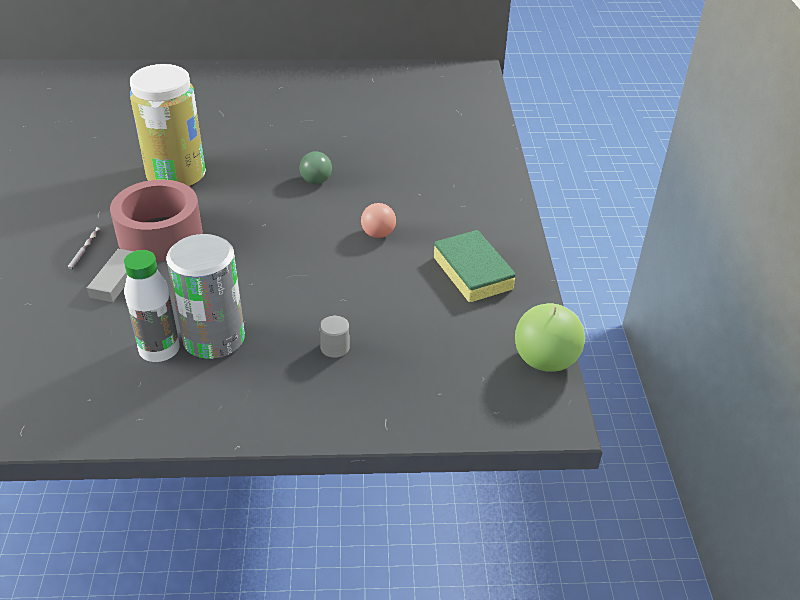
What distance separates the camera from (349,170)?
3.994ft

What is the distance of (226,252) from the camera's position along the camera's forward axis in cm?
88.5

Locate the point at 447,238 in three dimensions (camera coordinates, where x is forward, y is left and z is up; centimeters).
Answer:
(106.8, -5.7, 7.4)

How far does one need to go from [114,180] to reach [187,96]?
0.562 feet

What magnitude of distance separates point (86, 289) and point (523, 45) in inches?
86.09

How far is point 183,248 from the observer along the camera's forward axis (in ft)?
2.92

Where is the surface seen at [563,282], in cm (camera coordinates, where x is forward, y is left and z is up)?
(201.8, -37.0, 4.0)

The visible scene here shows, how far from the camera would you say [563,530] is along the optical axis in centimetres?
152.8

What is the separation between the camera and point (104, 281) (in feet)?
3.31

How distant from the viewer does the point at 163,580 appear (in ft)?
4.73

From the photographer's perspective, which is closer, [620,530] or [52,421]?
[52,421]

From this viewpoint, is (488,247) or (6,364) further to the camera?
(488,247)

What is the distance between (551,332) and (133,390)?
16.86 inches

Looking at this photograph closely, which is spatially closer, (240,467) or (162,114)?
(240,467)

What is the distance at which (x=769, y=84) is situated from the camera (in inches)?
47.95

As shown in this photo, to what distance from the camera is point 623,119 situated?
100.94 inches

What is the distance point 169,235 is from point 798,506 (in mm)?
862
